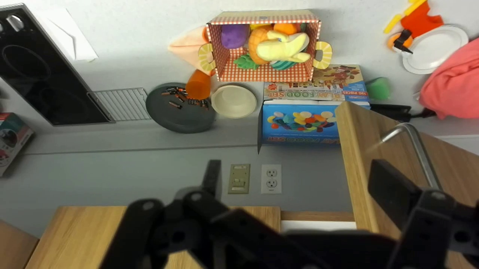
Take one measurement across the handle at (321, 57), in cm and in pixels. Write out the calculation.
Real size ≈ 7.1 cm
Edges: (320, 68), (325, 41)
Apparent size = sqrt((325 - 320)^2 + (68 - 41)^2) = 27 px
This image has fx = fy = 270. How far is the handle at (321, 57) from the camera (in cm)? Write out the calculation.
Depth = focal length * real size / apparent size = 270 * 7.1 / 27 = 71.0 cm
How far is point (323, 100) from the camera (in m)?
0.737
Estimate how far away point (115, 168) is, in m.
1.084
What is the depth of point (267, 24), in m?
0.712
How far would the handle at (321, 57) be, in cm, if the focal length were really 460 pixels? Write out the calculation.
Depth = focal length * real size / apparent size = 460 * 7.1 / 27 = 121.0 cm
